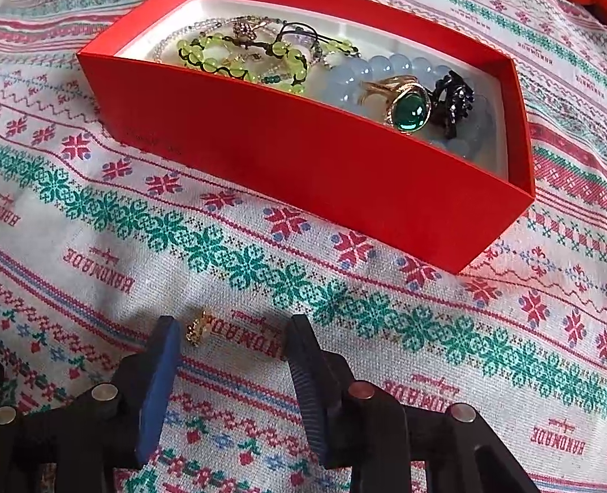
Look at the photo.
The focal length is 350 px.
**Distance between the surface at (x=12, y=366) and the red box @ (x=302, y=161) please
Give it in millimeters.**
approx. 139 mm

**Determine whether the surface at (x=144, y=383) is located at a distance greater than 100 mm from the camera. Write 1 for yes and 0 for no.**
0

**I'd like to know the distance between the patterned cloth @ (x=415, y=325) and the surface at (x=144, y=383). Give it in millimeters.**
approx. 92 mm

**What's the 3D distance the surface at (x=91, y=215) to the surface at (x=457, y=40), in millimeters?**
approx. 191 mm

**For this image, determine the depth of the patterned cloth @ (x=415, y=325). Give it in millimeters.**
approx. 121 mm

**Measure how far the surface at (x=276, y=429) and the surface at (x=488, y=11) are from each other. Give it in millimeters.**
approx. 371 mm

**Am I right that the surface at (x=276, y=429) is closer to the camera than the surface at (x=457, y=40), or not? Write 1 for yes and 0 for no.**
1

